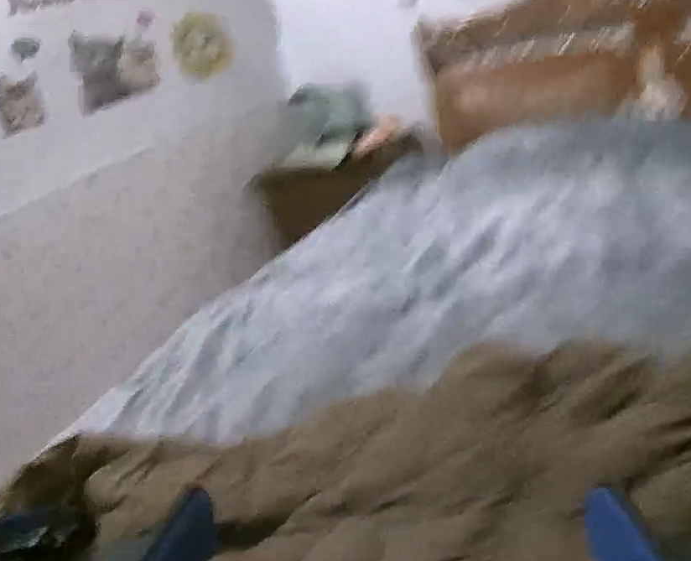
The camera sees point 516,108 at a depth of 1.68 meters.
Point 524,209 appears at a camera distance of 1.03 meters.
Point 592,148 has a depth from the camera of 1.20 meters.
Depth comparison of point 593,449 and point 63,377: the farther is point 63,377.
From the viewpoint of this photo, point 295,106 is 2.20 meters away.
Point 470,14 lies at roughly 1.76 meters from the camera.
The estimated distance from point 592,148 to point 63,377 is 1.67 meters.
The direct distance between point 295,106 and point 524,209 works out to 1.45 meters.
